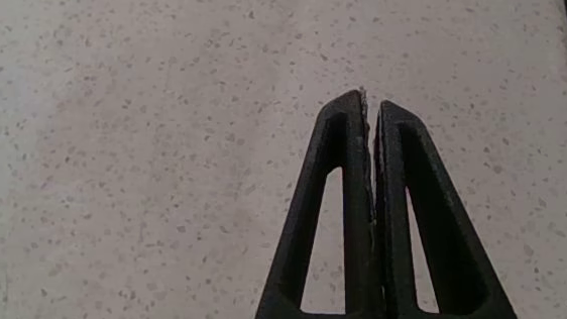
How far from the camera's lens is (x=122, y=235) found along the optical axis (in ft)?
0.845

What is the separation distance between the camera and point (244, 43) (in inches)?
11.85

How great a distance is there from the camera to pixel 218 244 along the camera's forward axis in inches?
10.07

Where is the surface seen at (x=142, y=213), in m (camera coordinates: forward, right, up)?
(0.262, -0.056, -0.021)

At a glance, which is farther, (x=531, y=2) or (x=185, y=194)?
(x=531, y=2)

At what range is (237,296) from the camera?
9.72 inches

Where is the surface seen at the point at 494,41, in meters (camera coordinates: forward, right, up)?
(0.304, 0.099, 0.055)

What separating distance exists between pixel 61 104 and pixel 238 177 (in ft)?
0.280

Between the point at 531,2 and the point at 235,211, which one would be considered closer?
the point at 235,211

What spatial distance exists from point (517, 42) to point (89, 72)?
0.646 ft

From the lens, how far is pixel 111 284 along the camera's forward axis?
249mm

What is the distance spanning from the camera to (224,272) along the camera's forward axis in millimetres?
251

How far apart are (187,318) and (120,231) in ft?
0.145

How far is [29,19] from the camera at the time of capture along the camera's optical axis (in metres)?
0.306

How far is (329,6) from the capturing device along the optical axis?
312mm

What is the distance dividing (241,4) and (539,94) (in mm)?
144

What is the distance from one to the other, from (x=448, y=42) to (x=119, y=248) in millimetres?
173

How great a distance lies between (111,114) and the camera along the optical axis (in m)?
0.283

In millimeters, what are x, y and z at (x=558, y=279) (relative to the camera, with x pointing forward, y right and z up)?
(253, 107, -47)

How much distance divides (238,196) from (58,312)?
8.0 cm
